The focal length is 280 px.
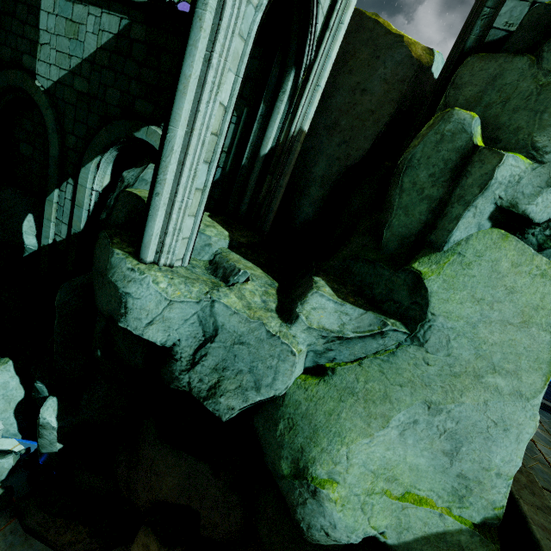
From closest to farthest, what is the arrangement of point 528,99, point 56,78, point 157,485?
point 528,99 < point 157,485 < point 56,78

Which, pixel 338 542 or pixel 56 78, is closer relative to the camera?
pixel 338 542

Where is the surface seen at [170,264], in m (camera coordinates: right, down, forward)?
(-1.70, -0.17, 4.48)

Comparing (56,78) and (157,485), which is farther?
(56,78)

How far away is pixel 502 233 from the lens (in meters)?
3.73

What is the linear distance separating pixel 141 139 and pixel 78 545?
36.7ft

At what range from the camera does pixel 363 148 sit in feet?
20.3

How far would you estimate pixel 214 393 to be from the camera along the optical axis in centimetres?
441

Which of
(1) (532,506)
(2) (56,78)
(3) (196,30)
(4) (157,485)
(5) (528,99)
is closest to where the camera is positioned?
(3) (196,30)

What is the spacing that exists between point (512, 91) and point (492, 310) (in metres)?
2.97

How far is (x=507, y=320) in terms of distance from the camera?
136 inches

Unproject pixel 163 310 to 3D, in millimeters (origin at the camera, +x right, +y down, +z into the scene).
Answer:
(-1676, 520, 4109)

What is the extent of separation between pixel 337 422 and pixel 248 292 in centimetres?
228

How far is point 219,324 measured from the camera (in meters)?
4.21

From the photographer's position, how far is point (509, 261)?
361cm

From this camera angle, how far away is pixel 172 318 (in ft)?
13.9

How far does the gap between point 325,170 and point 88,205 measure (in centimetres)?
732

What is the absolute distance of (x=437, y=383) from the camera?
11.6 ft

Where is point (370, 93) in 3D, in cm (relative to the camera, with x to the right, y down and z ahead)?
(216, -413, 624)

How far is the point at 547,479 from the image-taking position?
609 centimetres

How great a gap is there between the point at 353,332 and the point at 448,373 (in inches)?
49.4

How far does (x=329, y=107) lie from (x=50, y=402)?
11.4m
